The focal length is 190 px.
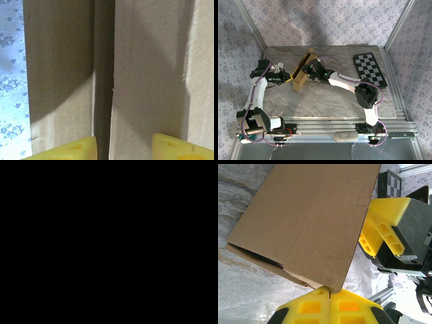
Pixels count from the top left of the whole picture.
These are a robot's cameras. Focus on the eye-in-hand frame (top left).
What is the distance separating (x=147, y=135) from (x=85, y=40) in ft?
0.204

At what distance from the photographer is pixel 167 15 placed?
0.255ft

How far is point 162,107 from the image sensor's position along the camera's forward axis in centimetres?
9.0

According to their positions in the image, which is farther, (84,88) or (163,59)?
(84,88)

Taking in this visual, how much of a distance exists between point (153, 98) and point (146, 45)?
26 millimetres

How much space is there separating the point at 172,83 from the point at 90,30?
5.5cm

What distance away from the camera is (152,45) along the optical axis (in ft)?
0.283

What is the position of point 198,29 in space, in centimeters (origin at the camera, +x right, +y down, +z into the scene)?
(3.7, -2.1, 7.4)

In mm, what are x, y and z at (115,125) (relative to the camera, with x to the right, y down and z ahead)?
(5, 28, 118)

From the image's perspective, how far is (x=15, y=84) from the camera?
504 mm

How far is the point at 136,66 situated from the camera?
9.6 centimetres

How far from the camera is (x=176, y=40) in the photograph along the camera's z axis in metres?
0.077

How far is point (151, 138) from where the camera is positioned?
0.098m

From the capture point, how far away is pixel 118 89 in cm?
10.9

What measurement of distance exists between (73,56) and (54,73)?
0.014 m

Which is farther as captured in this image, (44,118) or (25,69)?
(25,69)

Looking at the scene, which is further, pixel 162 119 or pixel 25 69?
pixel 25 69
